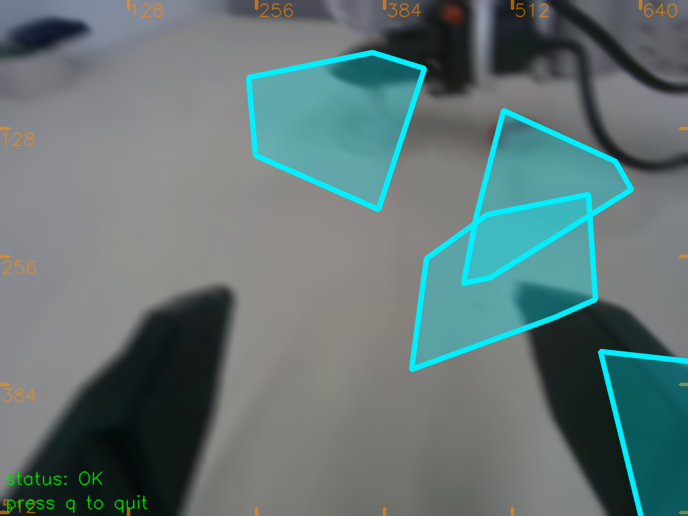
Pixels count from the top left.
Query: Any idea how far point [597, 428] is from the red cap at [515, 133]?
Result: Looks like 0.32 m.
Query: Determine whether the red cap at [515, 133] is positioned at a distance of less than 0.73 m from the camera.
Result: Yes
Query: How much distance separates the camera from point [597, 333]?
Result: Approximately 0.07 m.
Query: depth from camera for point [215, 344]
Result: Somewhere near 0.09 m.
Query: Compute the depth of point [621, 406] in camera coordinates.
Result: About 0.07 m.
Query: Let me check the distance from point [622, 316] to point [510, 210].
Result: Roughly 0.21 m in a straight line.
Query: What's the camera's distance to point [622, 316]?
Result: 0.07 m.
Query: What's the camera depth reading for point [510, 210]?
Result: It's roughly 0.28 m from the lens.
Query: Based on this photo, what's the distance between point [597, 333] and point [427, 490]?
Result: It comes to 0.11 m.
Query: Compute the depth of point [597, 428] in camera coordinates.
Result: Estimated at 0.07 m.
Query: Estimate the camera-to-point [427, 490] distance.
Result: Its depth is about 0.15 m.
